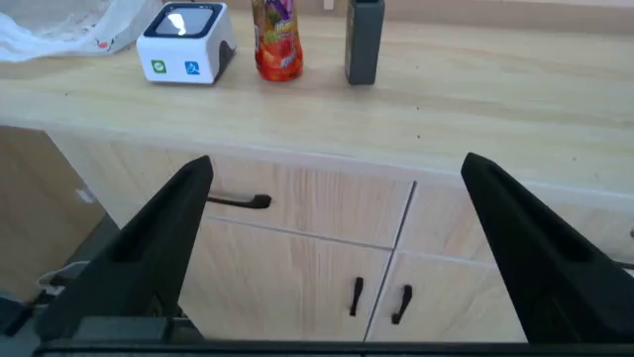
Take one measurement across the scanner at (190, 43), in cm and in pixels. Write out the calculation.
Real size ≈ 13.1 cm
Endpoints: (136, 43), (236, 43)
Size in pixels = 236 - 136 = 100 px
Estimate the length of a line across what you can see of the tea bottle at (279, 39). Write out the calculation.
Real size ≈ 5.5 cm
Endpoints: (255, 41), (299, 38)
Size in pixels = √((299 - 255)² + (41 - 38)²) = 44 px
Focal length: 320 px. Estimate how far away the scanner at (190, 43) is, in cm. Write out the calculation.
Depth = focal length × real size / size in pixels = 320 × 13.1 / 100 = 41.9 cm
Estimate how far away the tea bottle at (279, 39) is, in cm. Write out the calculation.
Depth = focal length × real size / size in pixels = 320 × 5.5 / 44 = 40.0 cm
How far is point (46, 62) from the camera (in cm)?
47.0
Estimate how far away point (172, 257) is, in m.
0.088
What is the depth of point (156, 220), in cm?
9.0
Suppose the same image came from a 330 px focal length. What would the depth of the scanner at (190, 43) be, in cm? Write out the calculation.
Depth = focal length × real size / size in pixels = 330 × 13.1 / 100 = 43.2 cm
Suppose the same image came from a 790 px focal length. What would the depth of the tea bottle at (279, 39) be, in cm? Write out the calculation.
Depth = focal length × real size / size in pixels = 790 × 5.5 / 44 = 98.8 cm
